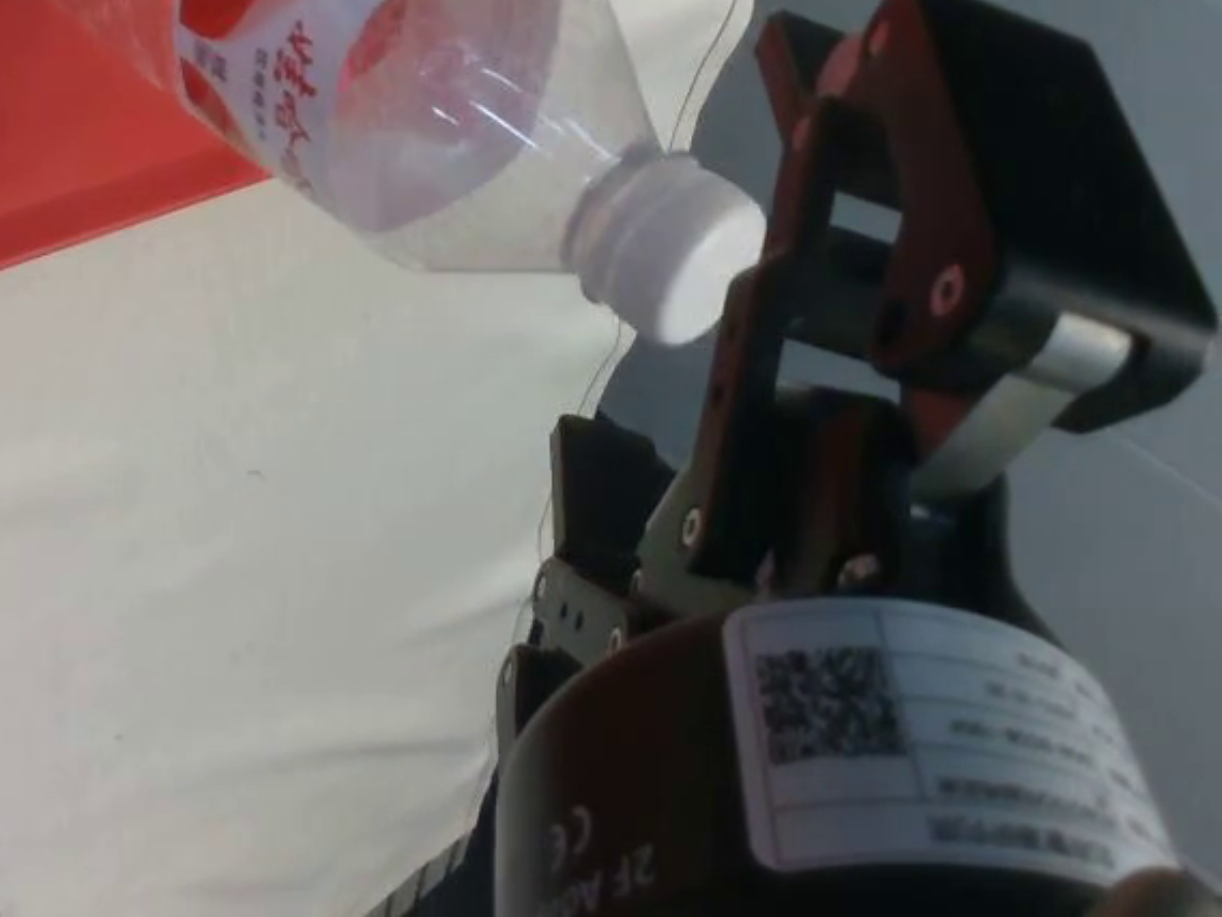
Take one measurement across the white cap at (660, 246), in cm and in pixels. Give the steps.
Real size ~ 3.0 cm
Edges: (616, 312), (710, 173)
Size in pixels = sqrt((710 - 616)**2 + (312 - 173)**2) = 168 px
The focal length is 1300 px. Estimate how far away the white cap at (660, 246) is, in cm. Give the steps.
Distance = focal length * real size / size in pixels = 1300 * 3.0 / 168 = 23.2 cm
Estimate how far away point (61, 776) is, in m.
0.625
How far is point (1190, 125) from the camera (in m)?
0.946
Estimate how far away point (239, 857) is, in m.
0.839
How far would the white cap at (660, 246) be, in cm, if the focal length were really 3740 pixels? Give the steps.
Distance = focal length * real size / size in pixels = 3740 * 3.0 / 168 = 66.8 cm
